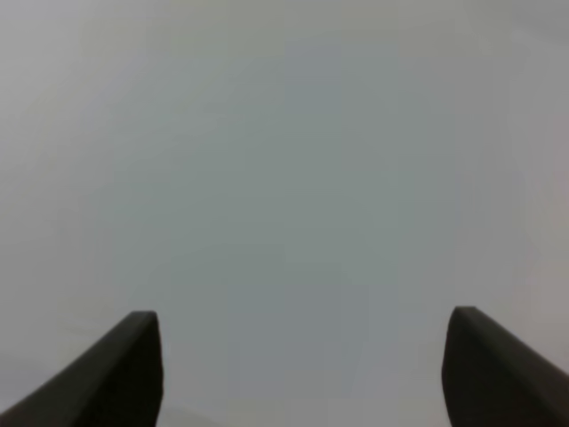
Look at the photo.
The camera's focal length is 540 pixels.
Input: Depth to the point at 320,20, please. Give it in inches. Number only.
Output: 17.3
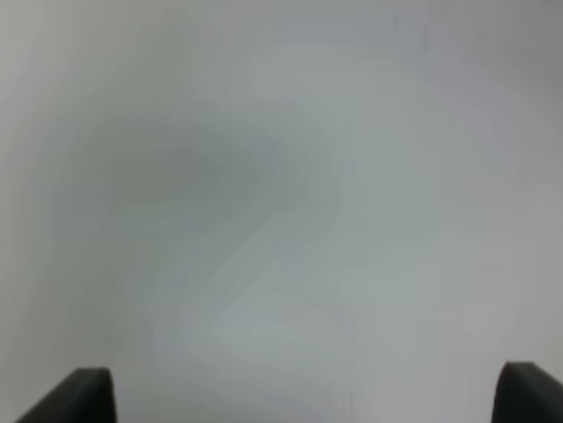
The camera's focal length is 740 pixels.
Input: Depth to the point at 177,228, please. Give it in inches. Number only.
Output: 15.8
